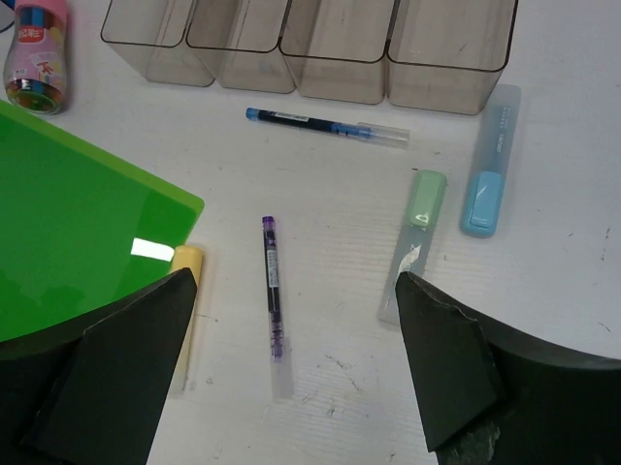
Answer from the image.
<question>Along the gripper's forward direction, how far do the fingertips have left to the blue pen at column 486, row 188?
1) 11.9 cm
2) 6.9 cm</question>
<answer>1) 11.9 cm</answer>
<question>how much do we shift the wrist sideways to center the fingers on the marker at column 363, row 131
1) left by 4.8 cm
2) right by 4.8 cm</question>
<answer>2) right by 4.8 cm</answer>
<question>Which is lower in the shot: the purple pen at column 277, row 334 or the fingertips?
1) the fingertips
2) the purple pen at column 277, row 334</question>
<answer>2) the purple pen at column 277, row 334</answer>
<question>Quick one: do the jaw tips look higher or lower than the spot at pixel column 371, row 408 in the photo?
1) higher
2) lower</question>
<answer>1) higher</answer>
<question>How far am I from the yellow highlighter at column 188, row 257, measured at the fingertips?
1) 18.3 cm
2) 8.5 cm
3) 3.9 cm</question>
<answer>1) 18.3 cm</answer>
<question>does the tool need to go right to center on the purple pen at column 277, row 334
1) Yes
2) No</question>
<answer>2) No</answer>
